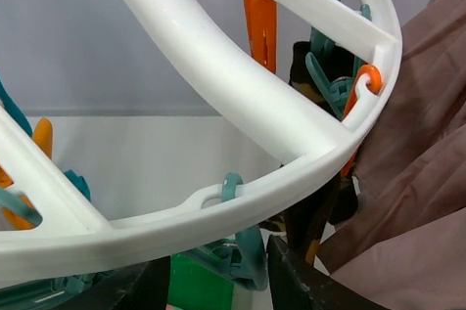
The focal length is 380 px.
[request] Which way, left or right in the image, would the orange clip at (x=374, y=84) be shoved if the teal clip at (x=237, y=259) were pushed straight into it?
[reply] right
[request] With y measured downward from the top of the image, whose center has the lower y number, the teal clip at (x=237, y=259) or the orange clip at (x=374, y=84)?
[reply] the orange clip
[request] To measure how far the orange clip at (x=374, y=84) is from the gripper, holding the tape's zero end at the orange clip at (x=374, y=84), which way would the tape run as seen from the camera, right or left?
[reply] left
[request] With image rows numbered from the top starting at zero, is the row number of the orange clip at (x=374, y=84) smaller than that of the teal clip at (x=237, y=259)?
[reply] yes
